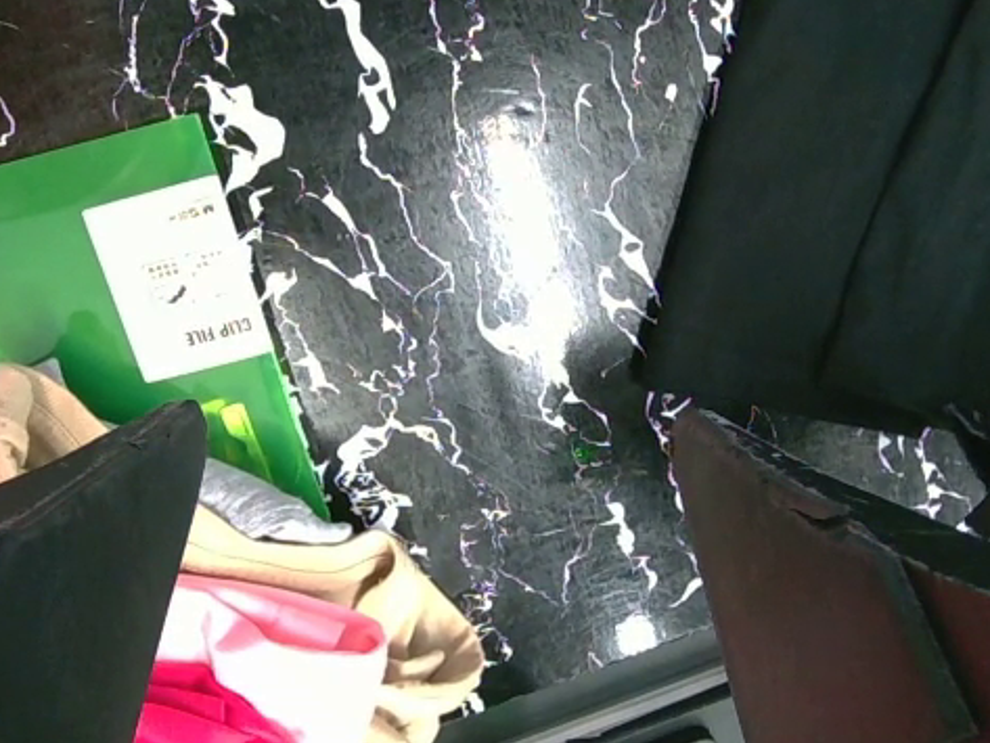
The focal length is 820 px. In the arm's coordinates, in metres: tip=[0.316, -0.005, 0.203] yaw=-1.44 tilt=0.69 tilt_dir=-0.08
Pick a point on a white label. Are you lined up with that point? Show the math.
White label: pixel (174, 258)
Spot straight below the gripper: (363, 281)
Offset right in the picture ≈ -0.072 m
Offset up in the picture ≈ 0.011 m
Picture right, in the arm's axes = (cos(yaw), sin(yaw)) = (cos(-1.44), sin(-1.44)) = (0.130, -0.991)
Picture up, in the arm's axes = (-sin(yaw), cos(yaw)) = (0.991, 0.130)
Move = offset right × picture right + offset up × picture up = -0.072 × (0.130, -0.991) + 0.011 × (0.991, 0.130) = (0.002, 0.073) m
New position = tip + move = (0.316, -0.005) + (0.002, 0.073) = (0.318, 0.068) m
Distance to move = √(0.002² + 0.073²) = 0.073 m
Lined up (within 0.02 m)? 0.073 ≥ 0.02, so no
